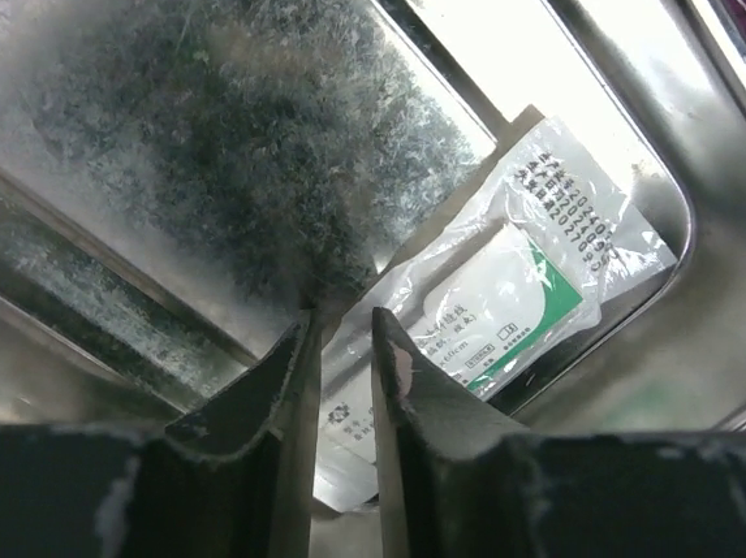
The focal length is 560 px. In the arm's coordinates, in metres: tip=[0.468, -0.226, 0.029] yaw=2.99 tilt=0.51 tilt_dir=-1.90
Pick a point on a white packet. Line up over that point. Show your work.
White packet: at (547, 245)
Where the gripper would land: (344, 317)
Gap right in the picture ≈ 0.052 m
Gap up in the picture ≈ 0.019 m
Picture right, in the arm's axes = (cos(yaw), sin(yaw)) = (cos(2.99), sin(2.99)) = (-0.989, 0.151)
Picture up, in the arm's axes = (-sin(yaw), cos(yaw)) = (-0.151, -0.989)
Move = gap right × picture right + gap up × picture up = 0.052 × (-0.989, 0.151) + 0.019 × (-0.151, -0.989) = (-0.054, -0.011) m
Goal = tip + move = (0.468, -0.226) + (-0.054, -0.011) = (0.414, -0.237) m
Length of the move = √((-0.054)² + (-0.011)²) = 0.055 m
Lined up already (within 0.02 m)? 0.055 ≥ 0.02, so no
